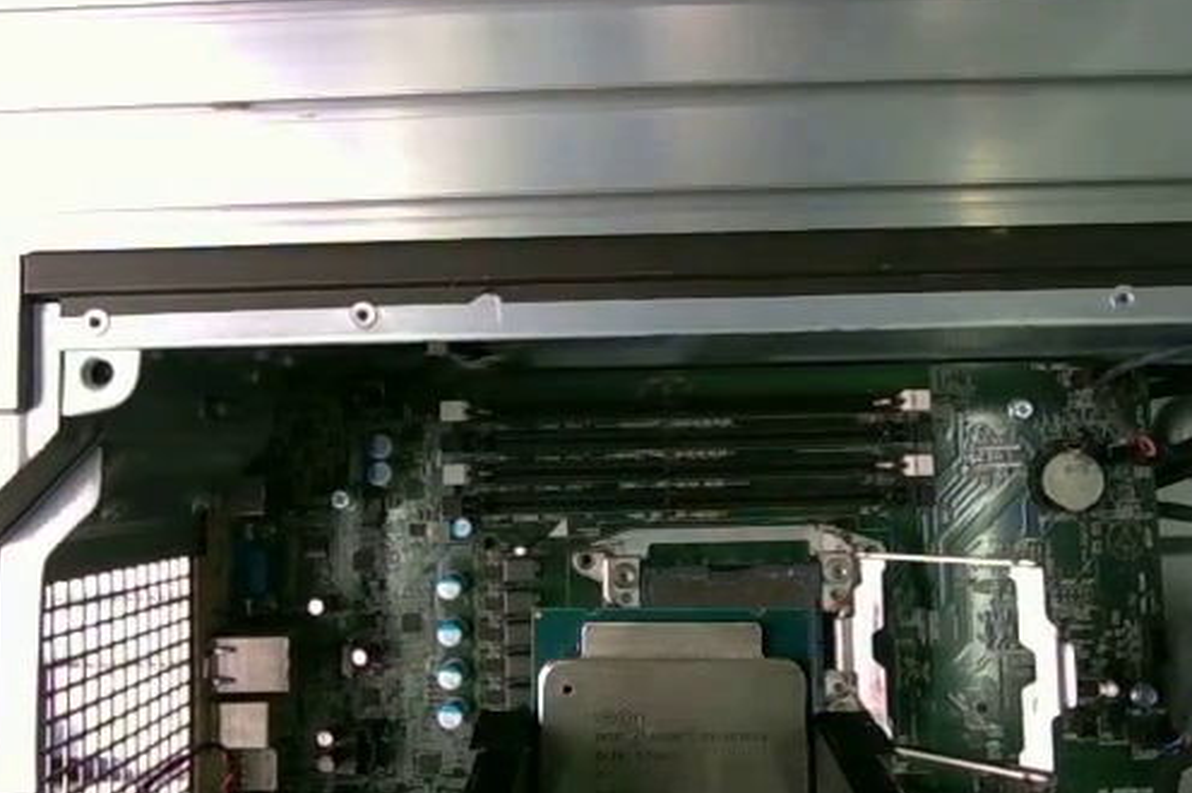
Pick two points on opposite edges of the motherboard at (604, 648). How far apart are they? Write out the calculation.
True size ≈ 30.2 cm
Endpoints: (217, 642), (1164, 657)
Size in pixels = √((1164 - 217)² + (657 - 642)²) = 947 px
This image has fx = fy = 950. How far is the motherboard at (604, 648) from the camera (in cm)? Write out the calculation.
Depth = focal length · true size / size in pixels = 950 · 30.2 / 947 = 30.3 cm
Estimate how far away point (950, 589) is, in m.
0.313
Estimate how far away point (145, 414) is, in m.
0.202
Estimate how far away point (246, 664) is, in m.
0.287
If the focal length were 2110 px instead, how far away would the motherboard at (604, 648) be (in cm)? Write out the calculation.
Depth = focal length · true size / size in pixels = 2110 · 30.2 / 947 = 67.3 cm
